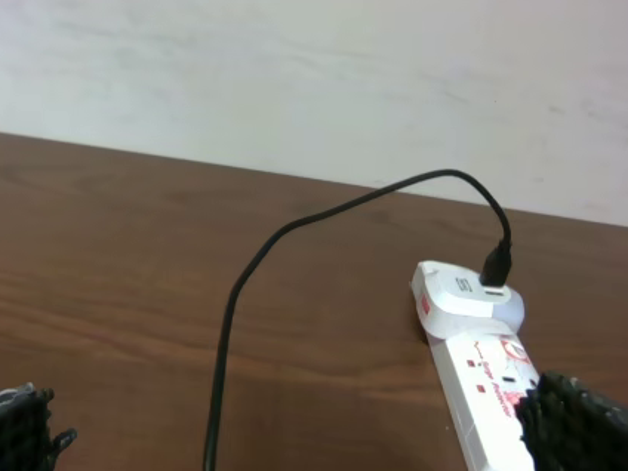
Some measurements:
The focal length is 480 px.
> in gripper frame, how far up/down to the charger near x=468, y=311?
down: 10 cm
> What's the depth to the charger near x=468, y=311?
32 cm
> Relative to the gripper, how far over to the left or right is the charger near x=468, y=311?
right: 13 cm
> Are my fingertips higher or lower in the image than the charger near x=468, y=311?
lower
